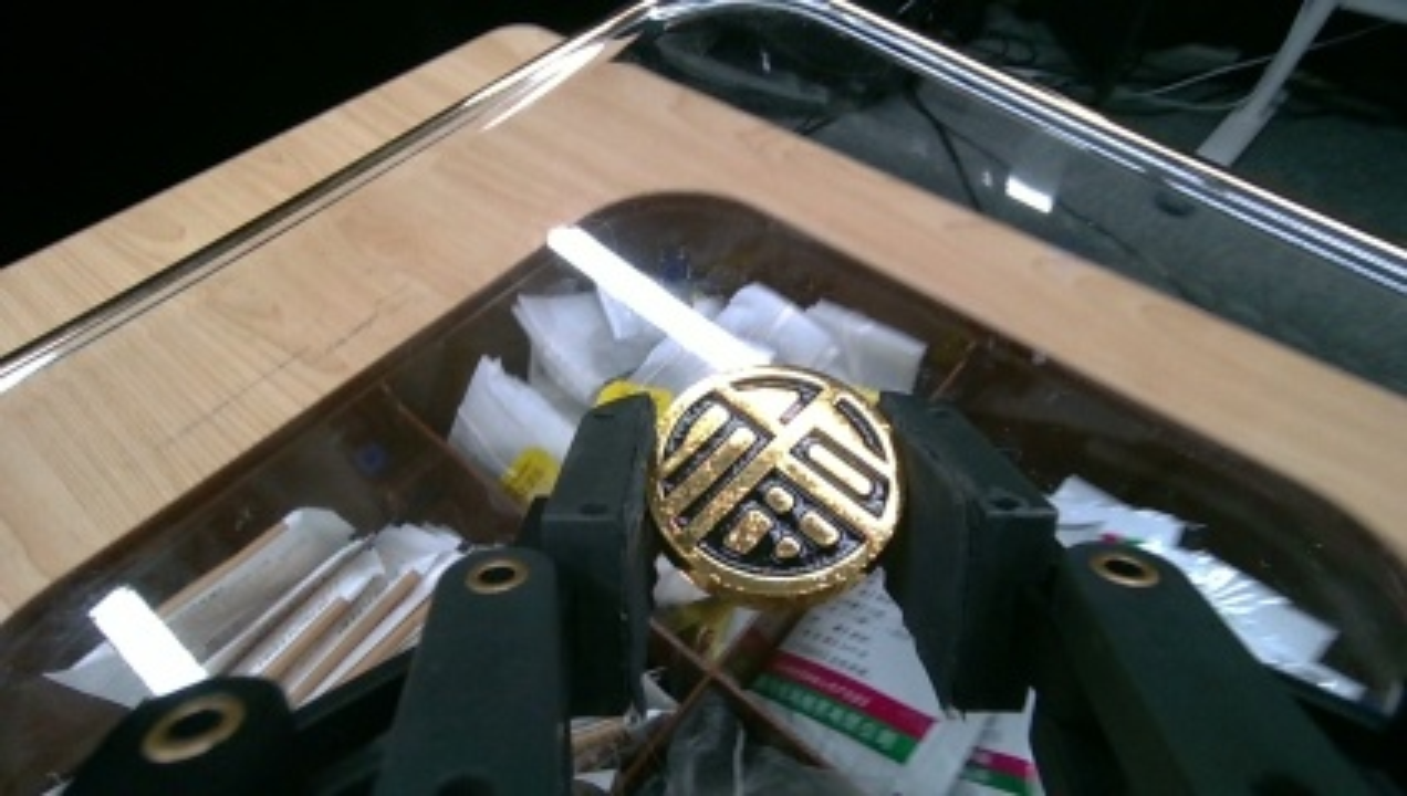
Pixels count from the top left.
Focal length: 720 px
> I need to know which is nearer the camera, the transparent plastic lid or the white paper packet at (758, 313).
The transparent plastic lid
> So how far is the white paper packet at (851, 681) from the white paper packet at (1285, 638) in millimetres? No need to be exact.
109 millimetres
